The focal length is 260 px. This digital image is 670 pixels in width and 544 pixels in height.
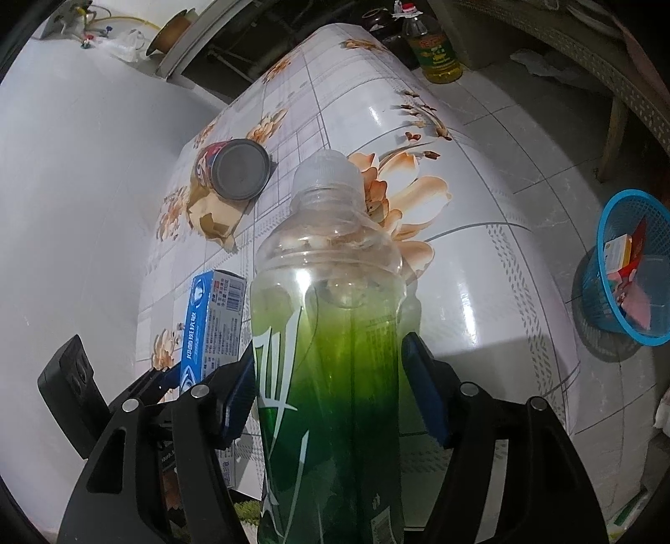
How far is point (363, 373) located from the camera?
0.267 ft

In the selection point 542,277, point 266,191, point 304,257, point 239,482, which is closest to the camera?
point 304,257

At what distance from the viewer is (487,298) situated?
110mm

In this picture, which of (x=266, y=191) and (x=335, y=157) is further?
(x=266, y=191)

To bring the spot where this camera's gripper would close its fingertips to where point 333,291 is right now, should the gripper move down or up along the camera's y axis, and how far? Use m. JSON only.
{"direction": "up", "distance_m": 0.032}

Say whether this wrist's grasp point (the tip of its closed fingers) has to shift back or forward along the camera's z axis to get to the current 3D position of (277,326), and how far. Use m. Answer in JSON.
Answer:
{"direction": "back", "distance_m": 0.045}

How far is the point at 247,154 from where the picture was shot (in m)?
0.229

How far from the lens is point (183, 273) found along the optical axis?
1.110ft

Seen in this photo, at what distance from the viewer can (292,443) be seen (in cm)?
7.3

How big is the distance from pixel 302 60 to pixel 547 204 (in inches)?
25.05

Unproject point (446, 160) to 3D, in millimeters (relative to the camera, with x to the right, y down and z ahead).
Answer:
(75, -77, 146)

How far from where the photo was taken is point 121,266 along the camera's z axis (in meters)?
0.451

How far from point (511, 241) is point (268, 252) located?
127 millimetres

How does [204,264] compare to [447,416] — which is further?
[204,264]

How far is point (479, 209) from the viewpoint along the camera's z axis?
127mm

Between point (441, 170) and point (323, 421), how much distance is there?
5.94 inches

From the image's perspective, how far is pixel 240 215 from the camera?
0.268 m

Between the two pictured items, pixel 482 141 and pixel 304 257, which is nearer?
pixel 304 257

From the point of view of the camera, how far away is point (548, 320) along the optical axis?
9.9 centimetres

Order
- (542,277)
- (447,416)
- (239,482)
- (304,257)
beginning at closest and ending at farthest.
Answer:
1. (447,416)
2. (304,257)
3. (542,277)
4. (239,482)

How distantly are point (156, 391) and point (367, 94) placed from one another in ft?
1.158

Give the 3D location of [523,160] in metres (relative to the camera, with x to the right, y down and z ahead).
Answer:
(0.525, -0.319, 0.507)

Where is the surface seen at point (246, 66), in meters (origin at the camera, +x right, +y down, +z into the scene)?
(-0.497, -1.235, 1.075)

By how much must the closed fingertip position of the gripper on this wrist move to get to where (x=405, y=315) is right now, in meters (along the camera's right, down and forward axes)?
(0.037, -0.016, 0.001)

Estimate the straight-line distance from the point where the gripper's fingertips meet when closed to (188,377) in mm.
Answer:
149

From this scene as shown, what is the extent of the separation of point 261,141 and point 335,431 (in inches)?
13.65
